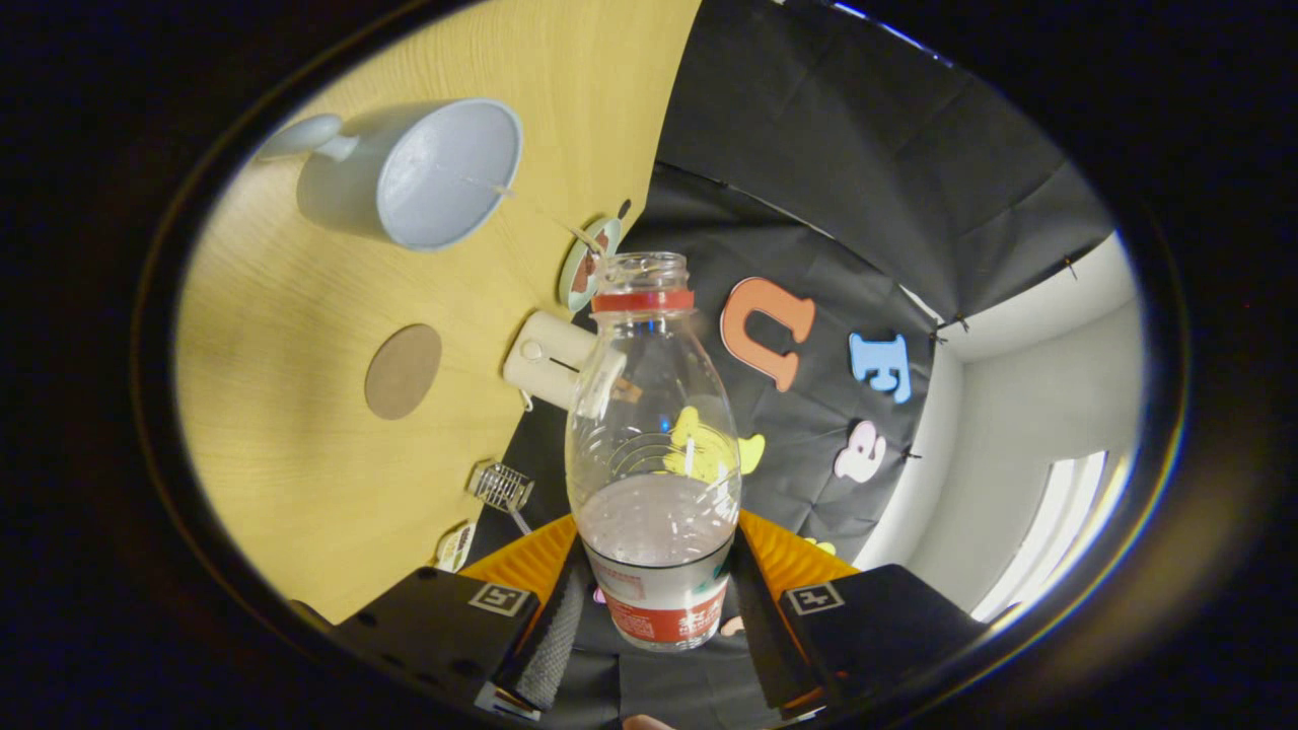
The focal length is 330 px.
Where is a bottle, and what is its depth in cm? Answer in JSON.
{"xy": [651, 444], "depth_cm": 9.4}
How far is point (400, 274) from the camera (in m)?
0.195
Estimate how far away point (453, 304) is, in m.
0.292
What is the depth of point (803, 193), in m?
0.865
